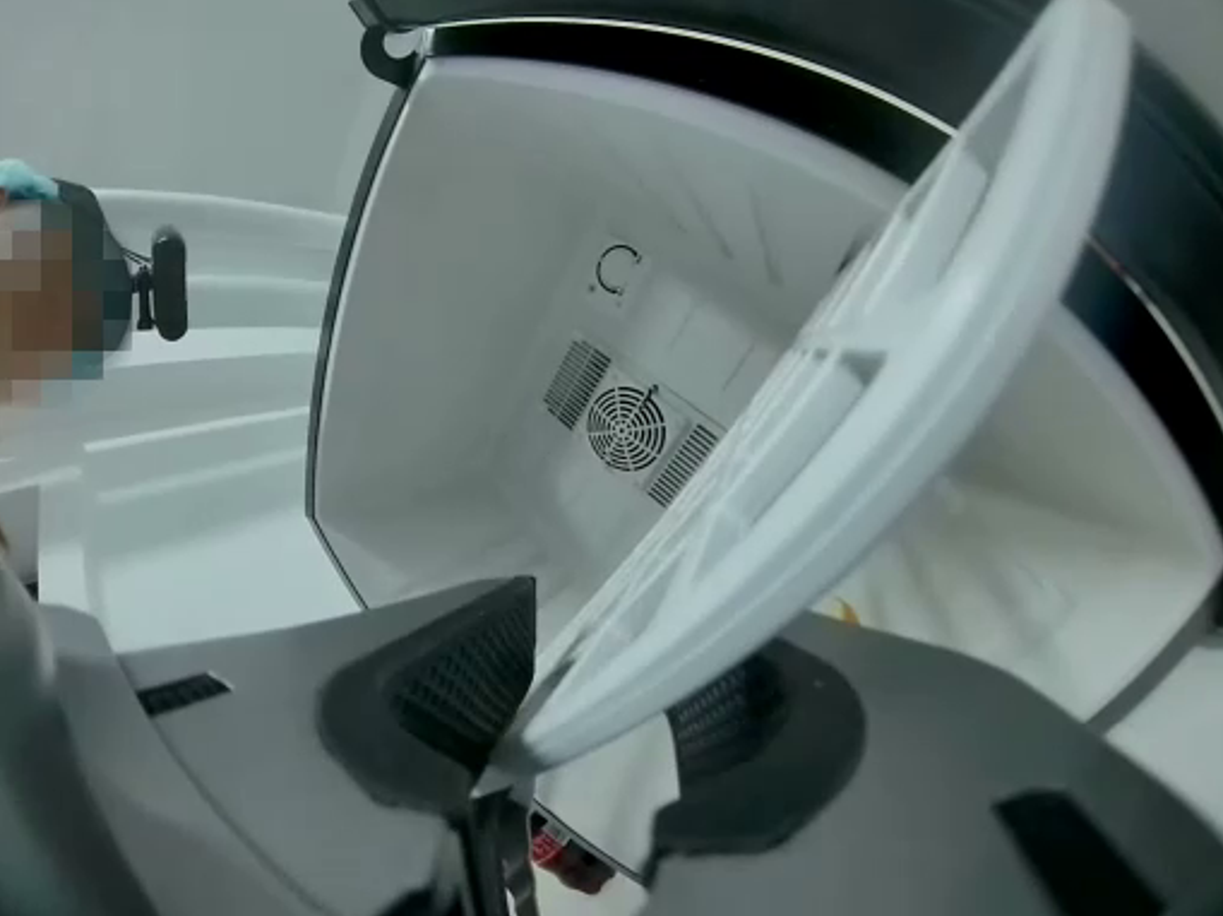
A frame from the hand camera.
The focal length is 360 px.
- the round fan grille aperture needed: 3 inches
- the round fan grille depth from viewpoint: 13 inches
